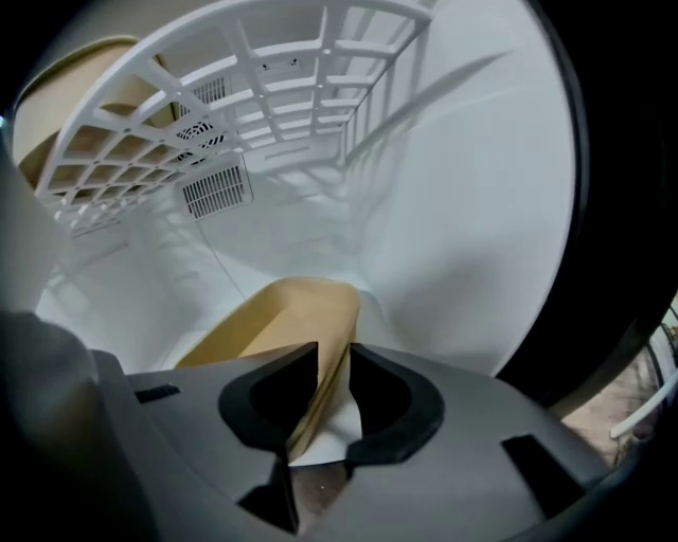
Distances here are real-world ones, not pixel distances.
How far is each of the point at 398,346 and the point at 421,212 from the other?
0.394ft

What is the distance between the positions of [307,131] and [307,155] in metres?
0.045

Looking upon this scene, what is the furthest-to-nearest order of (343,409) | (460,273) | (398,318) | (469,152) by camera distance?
(398,318)
(343,409)
(460,273)
(469,152)

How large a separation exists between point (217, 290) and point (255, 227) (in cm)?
12.3

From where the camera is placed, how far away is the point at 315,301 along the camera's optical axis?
6.19 inches

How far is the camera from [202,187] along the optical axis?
0.164 metres

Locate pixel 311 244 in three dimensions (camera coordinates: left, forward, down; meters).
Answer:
(0.035, 0.223, -0.032)

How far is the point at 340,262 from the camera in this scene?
237mm

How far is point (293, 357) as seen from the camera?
0.082 m

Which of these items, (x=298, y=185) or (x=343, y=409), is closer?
(x=343, y=409)

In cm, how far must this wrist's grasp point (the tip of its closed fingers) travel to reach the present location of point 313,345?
1.2

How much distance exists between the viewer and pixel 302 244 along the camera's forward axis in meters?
0.221

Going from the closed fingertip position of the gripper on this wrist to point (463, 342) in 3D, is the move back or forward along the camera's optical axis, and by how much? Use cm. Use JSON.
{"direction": "back", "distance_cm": 4.2}

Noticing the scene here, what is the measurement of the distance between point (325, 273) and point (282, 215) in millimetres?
104

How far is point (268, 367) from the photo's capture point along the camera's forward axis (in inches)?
2.65

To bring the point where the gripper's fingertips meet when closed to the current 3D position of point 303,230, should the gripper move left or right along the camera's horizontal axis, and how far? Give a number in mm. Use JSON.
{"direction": "left", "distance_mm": 39}

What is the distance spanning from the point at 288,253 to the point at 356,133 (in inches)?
6.62

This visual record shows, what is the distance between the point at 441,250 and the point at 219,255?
25.9cm

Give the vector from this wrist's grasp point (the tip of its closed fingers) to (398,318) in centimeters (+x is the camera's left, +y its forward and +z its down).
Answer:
(-6.3, 2.8, -0.7)

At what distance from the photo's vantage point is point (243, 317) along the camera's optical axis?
14.6 centimetres

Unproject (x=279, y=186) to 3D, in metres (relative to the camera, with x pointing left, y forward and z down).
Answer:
(0.074, 0.187, -0.103)

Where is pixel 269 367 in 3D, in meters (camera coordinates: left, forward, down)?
(0.033, 0.068, 0.050)

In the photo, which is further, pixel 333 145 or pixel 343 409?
pixel 333 145

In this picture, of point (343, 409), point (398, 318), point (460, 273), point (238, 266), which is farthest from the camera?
point (238, 266)

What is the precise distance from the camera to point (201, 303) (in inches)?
8.61

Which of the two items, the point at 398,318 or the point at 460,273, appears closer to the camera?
the point at 460,273

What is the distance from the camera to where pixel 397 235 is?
10.8 centimetres
